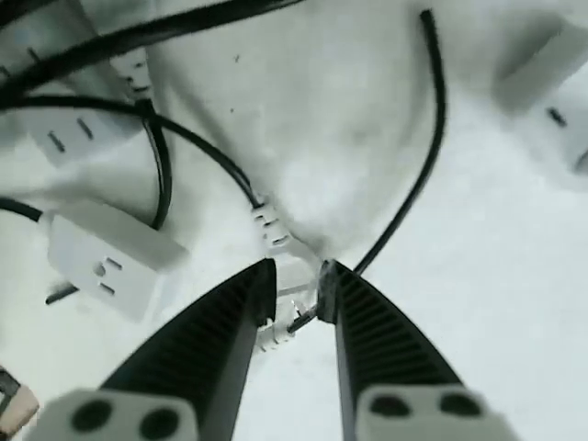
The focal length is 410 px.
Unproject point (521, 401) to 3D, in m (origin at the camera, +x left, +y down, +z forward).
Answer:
(-0.102, 0.084, 0.193)

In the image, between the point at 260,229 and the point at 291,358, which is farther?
the point at 291,358

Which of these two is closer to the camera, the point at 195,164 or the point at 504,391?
the point at 195,164

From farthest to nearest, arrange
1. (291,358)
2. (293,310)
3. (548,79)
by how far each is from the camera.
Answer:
(291,358) > (293,310) > (548,79)

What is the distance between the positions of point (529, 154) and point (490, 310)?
0.067 meters

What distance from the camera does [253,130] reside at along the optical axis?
14.5 centimetres

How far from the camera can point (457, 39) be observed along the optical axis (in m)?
0.125

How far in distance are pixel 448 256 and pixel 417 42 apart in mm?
79

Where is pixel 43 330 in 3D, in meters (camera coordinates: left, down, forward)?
(0.128, 0.054, 0.206)

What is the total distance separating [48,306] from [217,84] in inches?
5.47

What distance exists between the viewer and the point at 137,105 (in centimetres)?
13.3

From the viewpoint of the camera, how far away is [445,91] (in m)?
0.130

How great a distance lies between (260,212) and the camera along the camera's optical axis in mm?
158

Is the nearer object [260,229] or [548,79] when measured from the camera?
[548,79]

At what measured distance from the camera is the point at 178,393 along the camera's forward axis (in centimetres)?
8.0

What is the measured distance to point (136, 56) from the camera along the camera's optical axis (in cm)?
13.0

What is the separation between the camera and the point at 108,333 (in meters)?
0.202

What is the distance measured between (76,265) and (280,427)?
0.450 ft

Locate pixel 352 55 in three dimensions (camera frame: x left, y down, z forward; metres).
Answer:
(-0.016, -0.052, 0.130)

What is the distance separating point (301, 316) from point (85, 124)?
0.105 metres

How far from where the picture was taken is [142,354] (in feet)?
0.294

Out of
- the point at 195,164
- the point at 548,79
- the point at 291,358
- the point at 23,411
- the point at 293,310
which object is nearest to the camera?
the point at 548,79

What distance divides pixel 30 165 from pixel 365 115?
0.424ft
